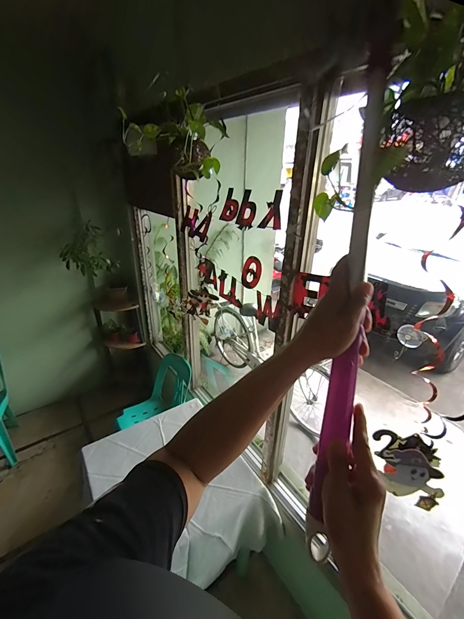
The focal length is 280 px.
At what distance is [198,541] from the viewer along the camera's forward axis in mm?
1013

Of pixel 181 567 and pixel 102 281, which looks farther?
pixel 102 281

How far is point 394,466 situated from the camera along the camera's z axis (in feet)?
2.365

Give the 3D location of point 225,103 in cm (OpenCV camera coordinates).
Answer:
(-2.4, -71.6, 97.9)

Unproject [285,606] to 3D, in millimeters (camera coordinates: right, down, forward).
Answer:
(234, 1312, 1239)

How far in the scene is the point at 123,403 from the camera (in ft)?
8.392

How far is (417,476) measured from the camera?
706 millimetres

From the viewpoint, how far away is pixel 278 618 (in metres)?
1.233

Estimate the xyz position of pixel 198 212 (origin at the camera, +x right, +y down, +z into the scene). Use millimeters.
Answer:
(-155, -443, 1283)

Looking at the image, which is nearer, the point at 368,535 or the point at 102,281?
the point at 368,535

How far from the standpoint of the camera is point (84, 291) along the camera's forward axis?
7.520ft

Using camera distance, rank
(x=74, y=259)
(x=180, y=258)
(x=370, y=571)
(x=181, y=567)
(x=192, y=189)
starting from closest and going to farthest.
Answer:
(x=370, y=571)
(x=181, y=567)
(x=192, y=189)
(x=180, y=258)
(x=74, y=259)

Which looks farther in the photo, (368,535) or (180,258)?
(180,258)

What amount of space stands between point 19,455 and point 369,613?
2615mm

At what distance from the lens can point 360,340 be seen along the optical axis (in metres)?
0.329

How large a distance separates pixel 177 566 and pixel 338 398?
3.674 ft

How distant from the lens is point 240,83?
0.975m

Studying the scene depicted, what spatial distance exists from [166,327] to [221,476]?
1845 millimetres

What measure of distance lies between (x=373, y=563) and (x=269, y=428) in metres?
0.993

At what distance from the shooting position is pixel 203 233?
46.59 inches

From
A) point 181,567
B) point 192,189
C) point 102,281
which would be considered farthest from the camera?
point 102,281

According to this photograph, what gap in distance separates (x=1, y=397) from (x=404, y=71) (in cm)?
283.1

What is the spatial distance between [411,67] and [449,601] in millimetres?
2190
